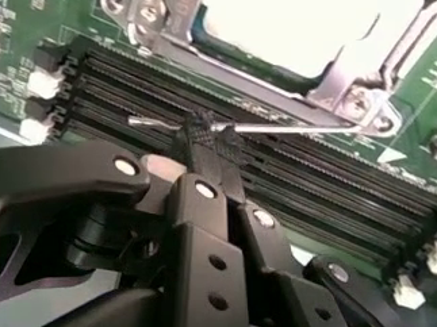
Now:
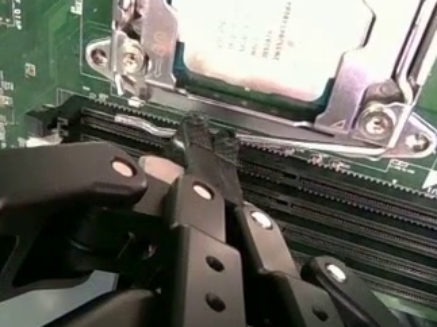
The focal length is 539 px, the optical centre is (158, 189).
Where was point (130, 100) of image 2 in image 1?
[139, 50]
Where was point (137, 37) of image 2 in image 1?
out of view
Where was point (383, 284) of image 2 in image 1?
[328, 237]
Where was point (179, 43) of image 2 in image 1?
[202, 6]
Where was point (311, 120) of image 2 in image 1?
[304, 94]
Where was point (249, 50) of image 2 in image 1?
[266, 26]
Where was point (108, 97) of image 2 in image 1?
[114, 43]
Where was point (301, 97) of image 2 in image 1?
[299, 73]
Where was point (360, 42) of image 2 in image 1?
[362, 35]
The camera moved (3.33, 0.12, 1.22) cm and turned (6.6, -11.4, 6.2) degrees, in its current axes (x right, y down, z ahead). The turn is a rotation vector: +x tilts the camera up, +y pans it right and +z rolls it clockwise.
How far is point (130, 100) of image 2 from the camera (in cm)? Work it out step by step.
Same point in image 1: (139, 50)
Lens distortion: small
With the camera's turn undone = (139, 50) rotated by (-6.6, 11.4, -6.2) degrees = (235, 111)
Parallax in x = 235 − 130 = 105 px
Pixels from centre = 235 − 158 = 77 px
Depth = (focal length × move right − pixels from centre × move ahead) ÷ parallax = (539 × 3.33 − 77 × 1.22) ÷ 105 = (1794.87 − 93.94) ÷ 105 = 1700.93 ÷ 105 = 16.2 cm
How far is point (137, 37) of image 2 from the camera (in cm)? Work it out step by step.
Same point in image 1: out of view, so can't triangulate
Estimated depth ≈ 15.1 cm
